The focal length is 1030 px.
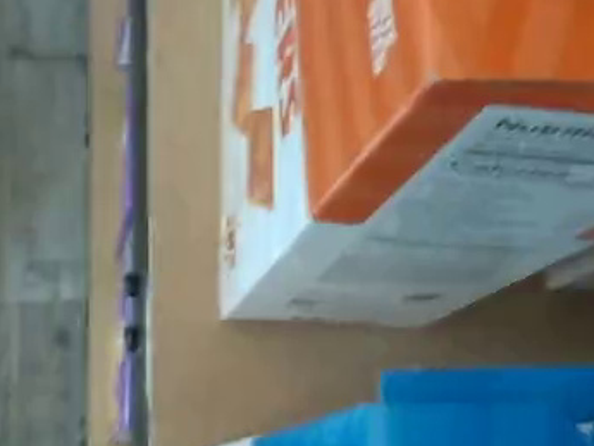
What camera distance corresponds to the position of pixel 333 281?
0.279m

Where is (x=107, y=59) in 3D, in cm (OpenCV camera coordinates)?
(-19.6, -16.9, 107.0)

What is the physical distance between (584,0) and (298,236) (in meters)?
0.101

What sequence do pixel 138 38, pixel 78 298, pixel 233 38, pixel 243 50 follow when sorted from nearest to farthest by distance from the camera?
pixel 243 50
pixel 233 38
pixel 138 38
pixel 78 298

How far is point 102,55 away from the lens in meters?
1.072

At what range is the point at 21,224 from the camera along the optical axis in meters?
1.063

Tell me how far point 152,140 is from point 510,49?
0.224 metres

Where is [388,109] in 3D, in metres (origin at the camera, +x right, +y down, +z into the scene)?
(0.015, -0.019, 0.169)

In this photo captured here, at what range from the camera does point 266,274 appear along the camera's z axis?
0.910 ft

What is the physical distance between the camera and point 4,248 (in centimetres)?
105.3

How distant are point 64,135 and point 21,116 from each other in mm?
48

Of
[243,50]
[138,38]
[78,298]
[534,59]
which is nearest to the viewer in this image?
[534,59]

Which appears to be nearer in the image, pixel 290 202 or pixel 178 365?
pixel 290 202

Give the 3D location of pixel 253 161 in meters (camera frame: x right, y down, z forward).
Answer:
(-0.012, -0.017, 0.288)

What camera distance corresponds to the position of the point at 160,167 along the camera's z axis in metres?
0.357

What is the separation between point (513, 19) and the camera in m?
0.152

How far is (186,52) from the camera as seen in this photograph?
37.0 centimetres

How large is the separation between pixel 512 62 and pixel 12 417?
3.076ft

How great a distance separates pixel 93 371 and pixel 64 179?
0.219 metres

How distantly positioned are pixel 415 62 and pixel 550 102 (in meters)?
0.022

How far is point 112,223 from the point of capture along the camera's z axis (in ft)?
3.322

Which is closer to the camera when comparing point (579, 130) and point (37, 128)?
point (579, 130)

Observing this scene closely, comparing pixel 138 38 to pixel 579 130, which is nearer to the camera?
pixel 579 130
